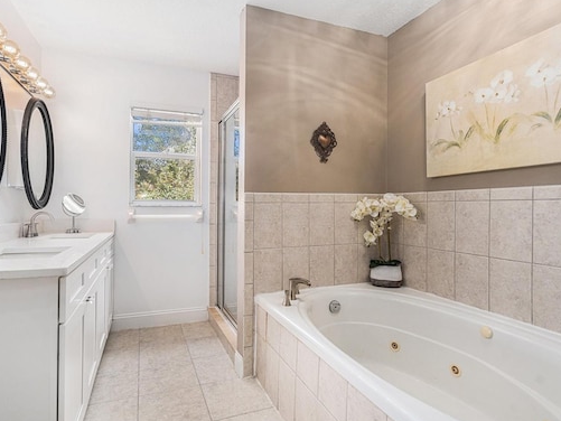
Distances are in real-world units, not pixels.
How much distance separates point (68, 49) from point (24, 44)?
412 millimetres

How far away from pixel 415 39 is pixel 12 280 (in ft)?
8.65

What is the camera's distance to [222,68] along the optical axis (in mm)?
2859

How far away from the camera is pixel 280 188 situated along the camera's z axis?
2.03 m

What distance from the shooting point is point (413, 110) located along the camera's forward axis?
217cm

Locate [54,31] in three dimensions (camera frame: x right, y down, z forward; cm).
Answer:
(-172, -136, 216)

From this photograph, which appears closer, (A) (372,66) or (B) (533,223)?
(B) (533,223)

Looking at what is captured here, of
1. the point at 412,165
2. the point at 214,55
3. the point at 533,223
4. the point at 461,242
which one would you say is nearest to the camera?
the point at 533,223

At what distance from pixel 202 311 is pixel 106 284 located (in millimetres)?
1010

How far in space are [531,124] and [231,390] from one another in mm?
2154

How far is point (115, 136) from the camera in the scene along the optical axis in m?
2.60

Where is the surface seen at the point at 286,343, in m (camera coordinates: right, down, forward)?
(0.02, 0.69, 1.59)

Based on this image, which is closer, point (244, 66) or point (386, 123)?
point (244, 66)

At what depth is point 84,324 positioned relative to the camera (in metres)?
1.47

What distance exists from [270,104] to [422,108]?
3.39ft

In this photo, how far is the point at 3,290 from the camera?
1.04 m

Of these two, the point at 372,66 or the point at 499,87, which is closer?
the point at 499,87

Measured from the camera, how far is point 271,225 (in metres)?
2.00

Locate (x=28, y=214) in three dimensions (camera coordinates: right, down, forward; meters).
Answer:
(-1.99, 0.03, 2.26)

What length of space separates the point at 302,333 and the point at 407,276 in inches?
43.9

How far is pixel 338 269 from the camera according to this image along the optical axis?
2.19 m

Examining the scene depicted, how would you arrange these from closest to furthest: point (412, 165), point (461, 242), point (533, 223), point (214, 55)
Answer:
1. point (533, 223)
2. point (461, 242)
3. point (412, 165)
4. point (214, 55)

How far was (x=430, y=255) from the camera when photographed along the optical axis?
2.03 m
